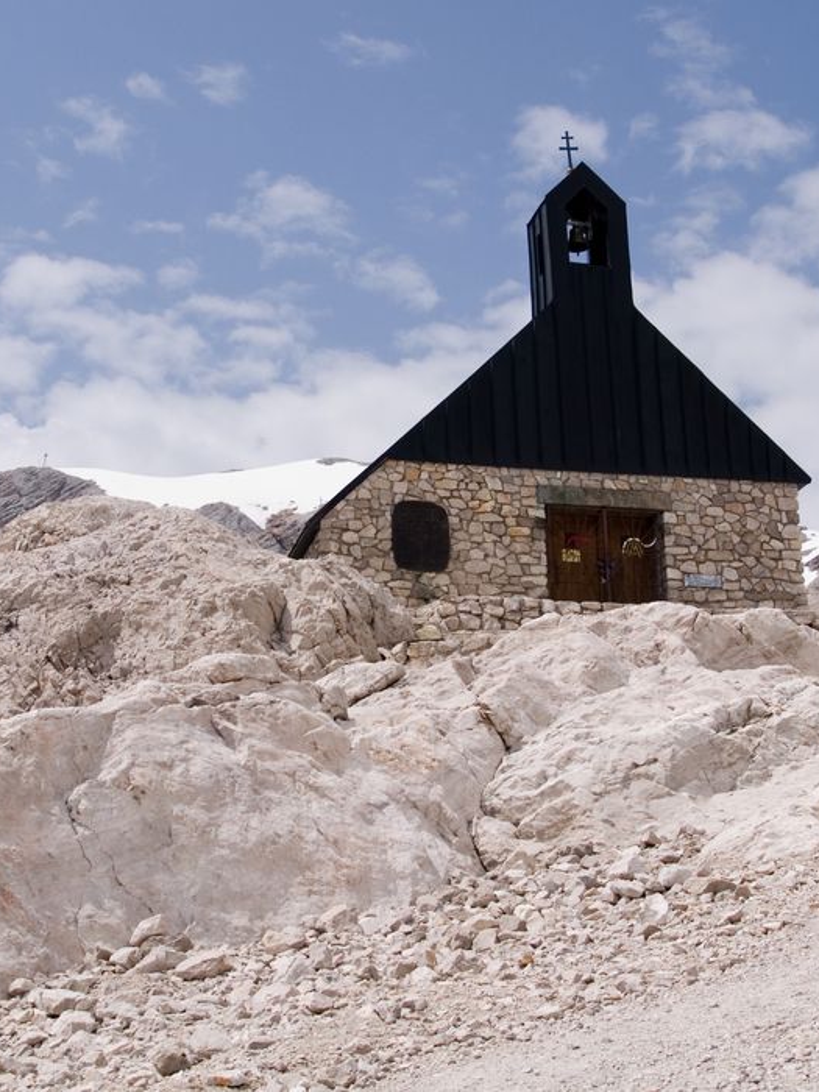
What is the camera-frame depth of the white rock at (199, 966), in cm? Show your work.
Edges: (173, 972), (231, 959)
Actual size across the line of sight ≈ 34.9 cm
Size in pixels = √((231 − 173)² + (972 − 959)²) = 59 px
Focal length ≈ 1510 px
Distance = focal length × actual size ÷ size in pixels = 1510 × 34.9 ÷ 59 = 893.2 cm
